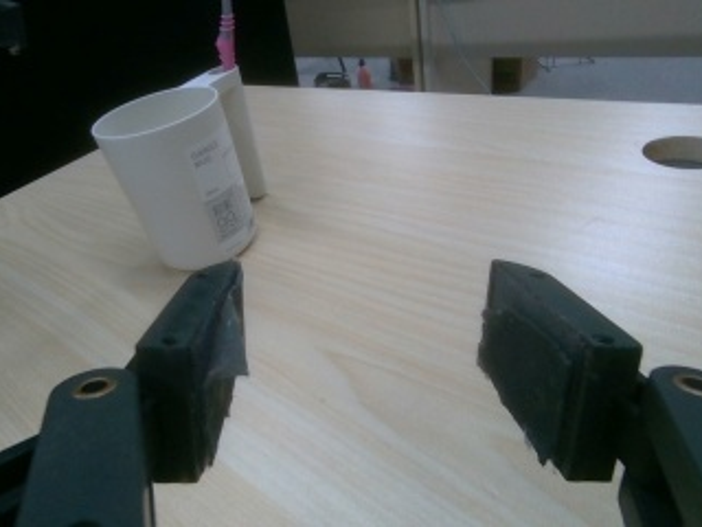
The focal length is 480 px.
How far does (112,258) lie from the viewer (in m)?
0.336

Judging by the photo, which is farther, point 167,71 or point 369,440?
point 167,71

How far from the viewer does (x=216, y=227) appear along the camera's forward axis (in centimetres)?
28.7

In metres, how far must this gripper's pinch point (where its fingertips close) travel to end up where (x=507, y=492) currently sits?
0.106

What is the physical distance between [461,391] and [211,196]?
0.574 ft

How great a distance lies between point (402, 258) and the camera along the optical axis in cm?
28.4

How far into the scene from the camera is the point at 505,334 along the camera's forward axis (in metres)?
0.094

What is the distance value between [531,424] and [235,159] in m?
0.248

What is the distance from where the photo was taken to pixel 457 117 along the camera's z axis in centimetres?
43.6

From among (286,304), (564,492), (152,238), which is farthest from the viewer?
(152,238)

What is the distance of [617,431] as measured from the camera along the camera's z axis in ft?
0.242

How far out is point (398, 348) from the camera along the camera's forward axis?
22.9cm

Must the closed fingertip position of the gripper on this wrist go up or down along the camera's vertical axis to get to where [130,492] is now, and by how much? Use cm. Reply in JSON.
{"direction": "down", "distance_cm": 1.7}

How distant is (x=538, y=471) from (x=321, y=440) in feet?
0.269

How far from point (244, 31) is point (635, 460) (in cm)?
129.4

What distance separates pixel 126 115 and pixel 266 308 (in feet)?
0.496

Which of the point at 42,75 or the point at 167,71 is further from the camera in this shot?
the point at 167,71

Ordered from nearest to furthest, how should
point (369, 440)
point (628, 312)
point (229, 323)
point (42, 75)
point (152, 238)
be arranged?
1. point (229, 323)
2. point (369, 440)
3. point (628, 312)
4. point (152, 238)
5. point (42, 75)

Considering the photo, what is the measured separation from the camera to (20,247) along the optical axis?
14.66 inches

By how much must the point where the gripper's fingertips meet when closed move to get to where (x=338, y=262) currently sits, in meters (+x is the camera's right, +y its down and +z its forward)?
(-0.010, -0.007, 0.177)

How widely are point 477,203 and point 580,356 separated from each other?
255 mm

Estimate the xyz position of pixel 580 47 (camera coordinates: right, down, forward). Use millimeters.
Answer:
(697, -660, 1491)

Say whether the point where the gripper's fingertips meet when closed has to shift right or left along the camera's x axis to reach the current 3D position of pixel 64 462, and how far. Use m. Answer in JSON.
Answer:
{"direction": "left", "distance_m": 0.034}

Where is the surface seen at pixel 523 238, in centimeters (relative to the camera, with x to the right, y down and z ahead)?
(9.8, -1.5, 28.1)

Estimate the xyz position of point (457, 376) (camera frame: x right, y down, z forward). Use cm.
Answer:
(4.6, 4.9, 21.1)

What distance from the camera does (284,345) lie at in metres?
0.241

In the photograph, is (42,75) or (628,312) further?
(42,75)
